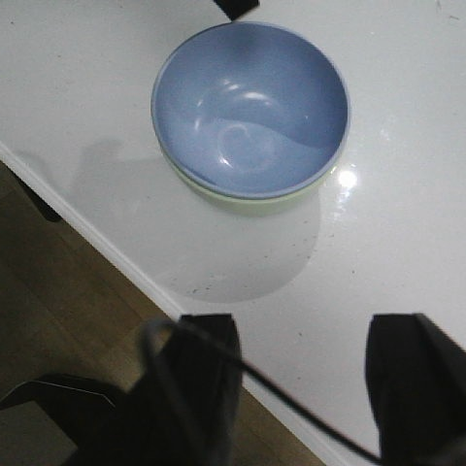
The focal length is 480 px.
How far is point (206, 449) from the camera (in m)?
0.073
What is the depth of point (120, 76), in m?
0.423
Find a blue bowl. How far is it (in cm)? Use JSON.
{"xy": [249, 106], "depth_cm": 38.5}
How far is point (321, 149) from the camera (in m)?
0.357
